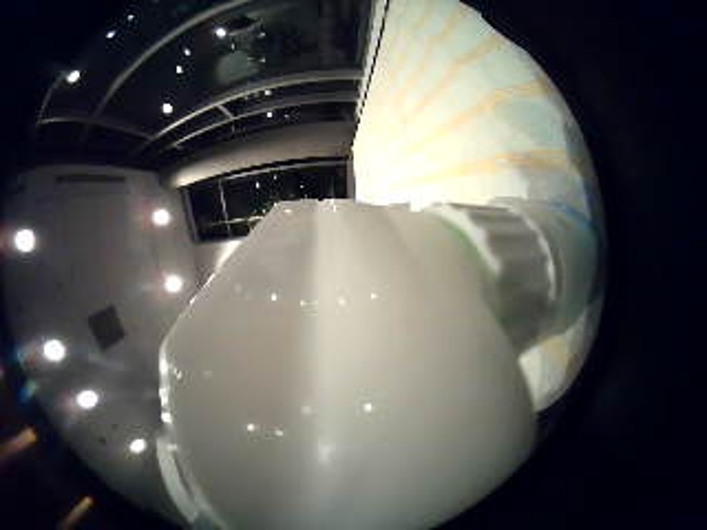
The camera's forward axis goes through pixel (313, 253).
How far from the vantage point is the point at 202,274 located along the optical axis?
3720 millimetres

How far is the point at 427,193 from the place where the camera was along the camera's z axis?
0.256 metres

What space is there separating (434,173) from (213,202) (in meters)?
4.324

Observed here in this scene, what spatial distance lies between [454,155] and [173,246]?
4275 mm

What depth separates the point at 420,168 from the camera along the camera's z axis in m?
0.268

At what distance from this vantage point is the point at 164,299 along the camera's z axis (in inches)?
105.40

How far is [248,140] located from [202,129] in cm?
72.1

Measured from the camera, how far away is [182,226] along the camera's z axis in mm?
3252

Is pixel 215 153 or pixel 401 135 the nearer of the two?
pixel 401 135

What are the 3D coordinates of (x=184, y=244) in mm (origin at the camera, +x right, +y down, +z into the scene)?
(-2960, -204, 3327)

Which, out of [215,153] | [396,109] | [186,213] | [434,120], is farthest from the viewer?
[186,213]

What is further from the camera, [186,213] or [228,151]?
[186,213]

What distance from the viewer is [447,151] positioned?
0.181 metres

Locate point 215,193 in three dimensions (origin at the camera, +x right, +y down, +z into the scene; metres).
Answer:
(-2.267, -1.387, 3.487)

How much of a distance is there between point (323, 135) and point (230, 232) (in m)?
2.856

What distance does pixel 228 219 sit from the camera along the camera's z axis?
3.633m

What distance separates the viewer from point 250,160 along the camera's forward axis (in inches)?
92.63

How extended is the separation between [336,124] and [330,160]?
1215 mm

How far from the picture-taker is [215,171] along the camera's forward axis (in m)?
2.373

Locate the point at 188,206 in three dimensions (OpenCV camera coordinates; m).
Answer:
(-2.848, -1.067, 3.279)

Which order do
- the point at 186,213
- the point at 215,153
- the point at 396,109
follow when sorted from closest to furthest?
the point at 396,109 < the point at 215,153 < the point at 186,213

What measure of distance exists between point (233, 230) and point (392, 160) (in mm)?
3950

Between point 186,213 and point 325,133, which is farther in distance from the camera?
point 186,213
